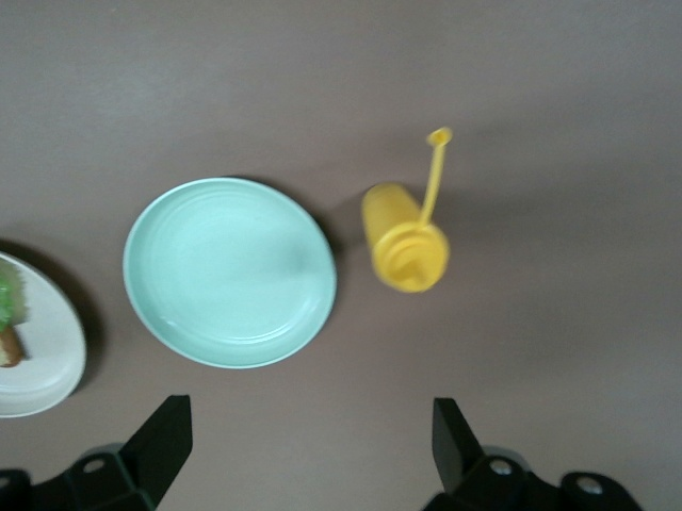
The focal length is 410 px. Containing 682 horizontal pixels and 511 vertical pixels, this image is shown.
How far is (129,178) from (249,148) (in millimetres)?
117

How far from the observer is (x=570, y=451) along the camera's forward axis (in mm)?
521

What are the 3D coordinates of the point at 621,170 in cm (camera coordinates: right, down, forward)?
(26.8, -8.4, 39.4)

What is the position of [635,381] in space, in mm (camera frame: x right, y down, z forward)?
(346, 147, 484)

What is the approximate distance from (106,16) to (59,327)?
30.5 centimetres

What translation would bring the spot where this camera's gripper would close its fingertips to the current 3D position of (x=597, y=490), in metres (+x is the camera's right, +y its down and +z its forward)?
(0.068, -0.007, -0.072)

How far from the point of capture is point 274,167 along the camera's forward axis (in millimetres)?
383

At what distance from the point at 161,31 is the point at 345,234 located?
23.7 cm

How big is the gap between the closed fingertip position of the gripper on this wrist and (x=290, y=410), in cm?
34.5

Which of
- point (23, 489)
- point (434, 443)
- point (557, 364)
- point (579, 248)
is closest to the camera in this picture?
point (23, 489)

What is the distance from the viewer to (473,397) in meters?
0.485

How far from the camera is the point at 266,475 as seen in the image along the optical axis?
1.699ft

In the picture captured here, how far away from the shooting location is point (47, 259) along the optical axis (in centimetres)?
40.8

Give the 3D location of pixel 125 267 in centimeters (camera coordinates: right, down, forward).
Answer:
(-20.5, 1.0, 38.4)

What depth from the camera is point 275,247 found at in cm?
40.4

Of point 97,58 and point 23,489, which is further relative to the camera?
point 97,58

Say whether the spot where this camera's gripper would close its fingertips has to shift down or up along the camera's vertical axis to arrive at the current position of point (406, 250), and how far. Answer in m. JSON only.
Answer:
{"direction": "up", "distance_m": 0.064}

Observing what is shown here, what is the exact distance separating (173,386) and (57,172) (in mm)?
253

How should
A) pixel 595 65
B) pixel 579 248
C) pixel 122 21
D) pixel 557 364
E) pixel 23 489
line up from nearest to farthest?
1. pixel 23 489
2. pixel 122 21
3. pixel 595 65
4. pixel 579 248
5. pixel 557 364

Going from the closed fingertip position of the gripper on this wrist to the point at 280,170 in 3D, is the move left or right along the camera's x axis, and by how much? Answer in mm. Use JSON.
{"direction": "left", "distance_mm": 48}

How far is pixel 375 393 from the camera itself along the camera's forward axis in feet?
1.570

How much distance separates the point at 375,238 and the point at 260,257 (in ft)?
0.530

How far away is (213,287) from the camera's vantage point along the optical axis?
418 millimetres

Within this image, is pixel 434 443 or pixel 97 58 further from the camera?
pixel 97 58

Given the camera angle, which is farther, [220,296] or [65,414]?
[65,414]

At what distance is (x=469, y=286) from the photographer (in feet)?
1.419

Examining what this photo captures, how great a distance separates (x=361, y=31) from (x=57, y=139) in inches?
11.33
